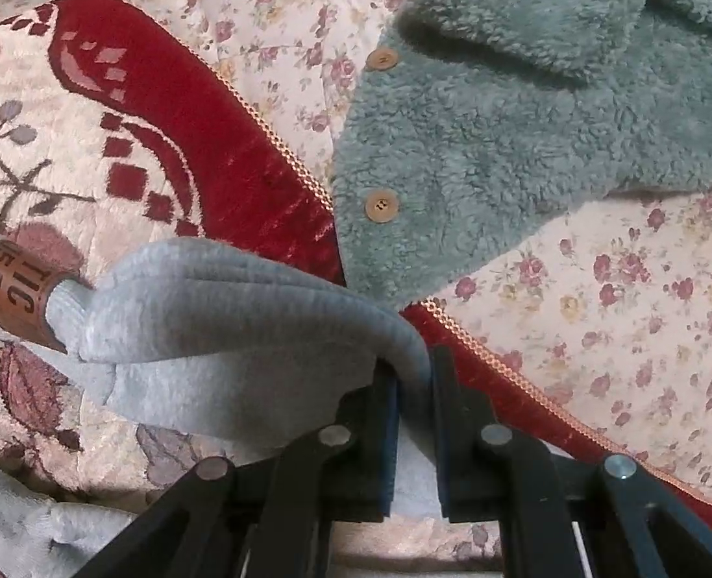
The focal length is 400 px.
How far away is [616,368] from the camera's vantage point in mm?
359

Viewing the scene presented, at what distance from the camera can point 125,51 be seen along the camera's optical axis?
0.907ft

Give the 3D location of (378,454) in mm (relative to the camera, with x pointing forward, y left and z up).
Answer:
(77, -4, -34)

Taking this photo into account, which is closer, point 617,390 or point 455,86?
point 455,86

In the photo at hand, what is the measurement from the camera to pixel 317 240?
345 millimetres

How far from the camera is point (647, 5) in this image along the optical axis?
8.13 inches

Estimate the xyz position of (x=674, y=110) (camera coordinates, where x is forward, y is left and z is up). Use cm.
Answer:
(23.2, -26.6, 14.9)

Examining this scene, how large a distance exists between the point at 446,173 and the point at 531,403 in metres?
0.254

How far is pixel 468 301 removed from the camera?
0.364m

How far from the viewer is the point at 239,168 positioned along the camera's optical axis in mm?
324

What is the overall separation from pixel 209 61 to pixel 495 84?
278 mm

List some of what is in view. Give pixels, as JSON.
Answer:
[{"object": "bedspread", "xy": [62, 128]}]

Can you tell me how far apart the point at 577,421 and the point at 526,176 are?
0.939 feet

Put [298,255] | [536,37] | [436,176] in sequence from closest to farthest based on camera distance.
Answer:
[536,37]
[436,176]
[298,255]

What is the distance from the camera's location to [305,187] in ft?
1.127

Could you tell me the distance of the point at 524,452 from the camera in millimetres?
68

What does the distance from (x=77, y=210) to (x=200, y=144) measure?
4.83 inches

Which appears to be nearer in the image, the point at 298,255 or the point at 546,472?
the point at 546,472
